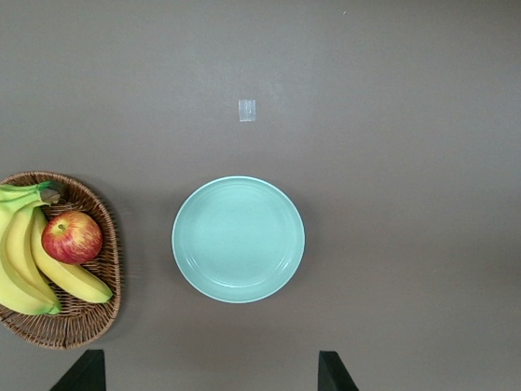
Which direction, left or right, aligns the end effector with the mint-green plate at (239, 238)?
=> It's right for the mint-green plate.
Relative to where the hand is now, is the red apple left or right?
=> For the red apple, it's left.
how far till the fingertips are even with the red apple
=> Something like 32.2 centimetres.
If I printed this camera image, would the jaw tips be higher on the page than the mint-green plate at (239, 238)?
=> No.
